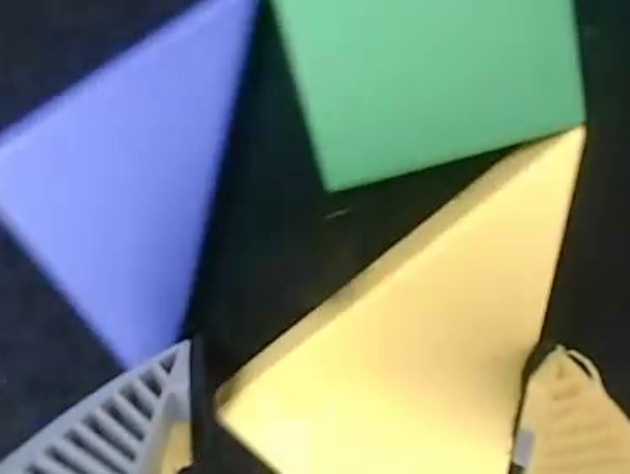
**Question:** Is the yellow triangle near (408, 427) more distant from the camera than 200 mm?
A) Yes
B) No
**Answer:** B

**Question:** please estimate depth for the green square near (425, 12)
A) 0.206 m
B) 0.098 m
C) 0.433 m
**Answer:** B

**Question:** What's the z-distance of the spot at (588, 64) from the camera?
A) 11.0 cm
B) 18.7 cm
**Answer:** A

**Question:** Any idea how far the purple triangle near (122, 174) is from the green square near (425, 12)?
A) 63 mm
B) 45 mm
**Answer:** B

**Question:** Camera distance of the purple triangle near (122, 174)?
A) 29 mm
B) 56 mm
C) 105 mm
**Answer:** C

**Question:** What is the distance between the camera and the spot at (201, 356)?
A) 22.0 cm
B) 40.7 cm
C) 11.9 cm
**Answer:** C

